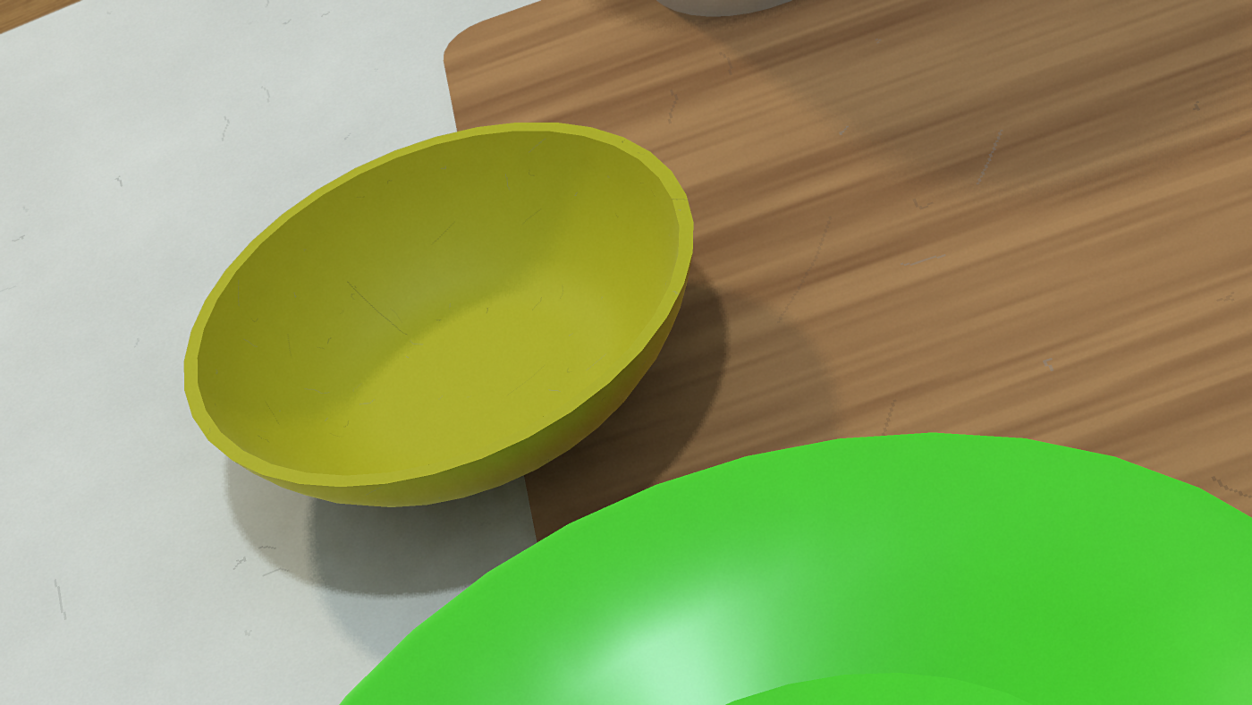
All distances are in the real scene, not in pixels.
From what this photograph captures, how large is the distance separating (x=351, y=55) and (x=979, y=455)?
26.1 cm

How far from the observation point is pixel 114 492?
0.591m

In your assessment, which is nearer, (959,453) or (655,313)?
(959,453)

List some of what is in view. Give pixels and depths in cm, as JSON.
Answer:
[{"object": "bowl", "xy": [444, 315], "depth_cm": 59.4}]

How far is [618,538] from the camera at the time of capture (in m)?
0.504

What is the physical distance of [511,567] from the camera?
1.655ft

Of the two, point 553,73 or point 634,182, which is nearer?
point 634,182

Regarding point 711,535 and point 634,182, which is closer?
point 711,535

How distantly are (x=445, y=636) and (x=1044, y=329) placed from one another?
135mm

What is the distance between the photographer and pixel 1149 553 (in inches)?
18.34

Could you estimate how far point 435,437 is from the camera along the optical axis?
0.564 m

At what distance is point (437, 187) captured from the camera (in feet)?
1.969

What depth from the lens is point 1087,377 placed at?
0.526m

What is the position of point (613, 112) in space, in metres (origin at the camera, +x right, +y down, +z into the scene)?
(-0.003, -0.056, 0.639)

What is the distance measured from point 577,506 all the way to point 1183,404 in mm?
119

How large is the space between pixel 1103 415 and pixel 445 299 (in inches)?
6.06

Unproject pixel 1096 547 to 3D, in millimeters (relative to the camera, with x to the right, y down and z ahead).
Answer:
(81, 34, 472)

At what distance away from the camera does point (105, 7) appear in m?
0.751
